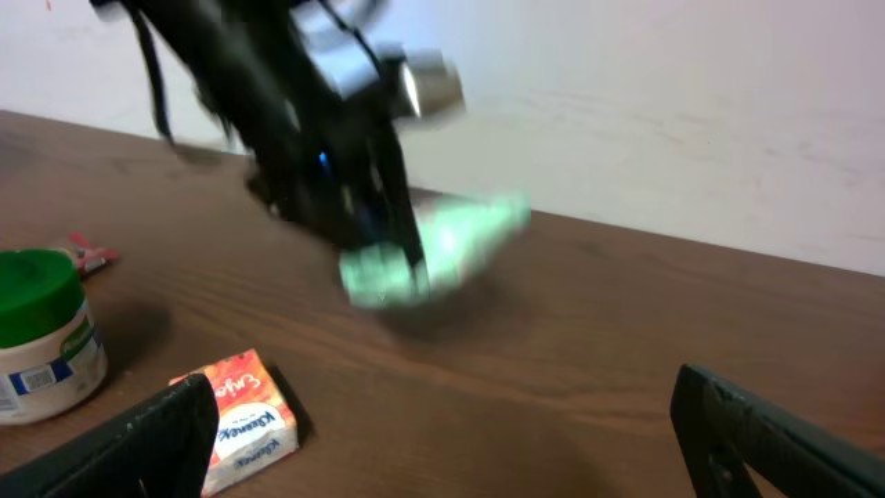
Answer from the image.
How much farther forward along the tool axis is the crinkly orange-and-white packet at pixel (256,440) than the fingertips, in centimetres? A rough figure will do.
10 cm

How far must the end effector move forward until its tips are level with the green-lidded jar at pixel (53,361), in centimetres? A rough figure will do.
12 cm

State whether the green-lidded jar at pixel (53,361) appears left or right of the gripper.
left

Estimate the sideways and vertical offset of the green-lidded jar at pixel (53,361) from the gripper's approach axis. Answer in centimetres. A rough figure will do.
21 cm left; 9 cm down

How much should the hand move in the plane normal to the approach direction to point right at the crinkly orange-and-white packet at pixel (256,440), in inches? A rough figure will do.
4 in left; 5 in down

